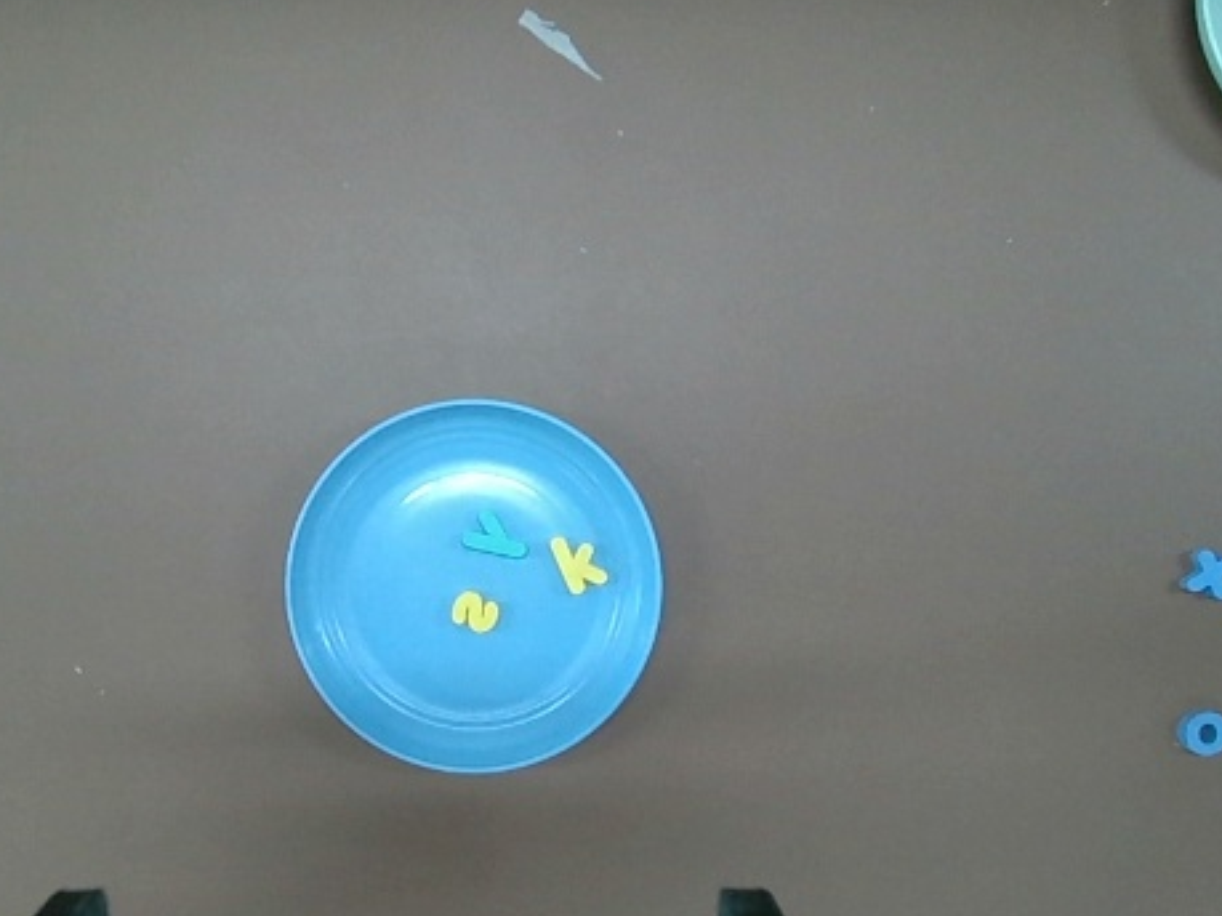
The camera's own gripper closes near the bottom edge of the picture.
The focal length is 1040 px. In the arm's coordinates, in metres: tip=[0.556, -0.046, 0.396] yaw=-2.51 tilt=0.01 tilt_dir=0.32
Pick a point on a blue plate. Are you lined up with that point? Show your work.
Blue plate: at (469, 565)
Spot straight below the gripper: (474, 577)
Gap right in the image ≈ -0.002 m
Gap up in the image ≈ 0.006 m
Image right, in the arm's axes = (cos(yaw), sin(yaw)) = (cos(-2.51), sin(-2.51)) = (-0.807, -0.590)
Image up, in the arm's axes = (-sin(yaw), cos(yaw)) = (0.590, -0.807)
Move = gap right · image right + gap up · image up = -0.002 · (-0.807, -0.590) + 0.006 · (0.590, -0.807) = (0.005, -0.004) m
Goal = tip + move = (0.556, -0.046) + (0.005, -0.004) = (0.561, -0.050) m
Distance to move = √(0.005² + (-0.004)²) = 0.006 m
Lined up (within 0.02 m)? 0.006 < 0.02, so yes
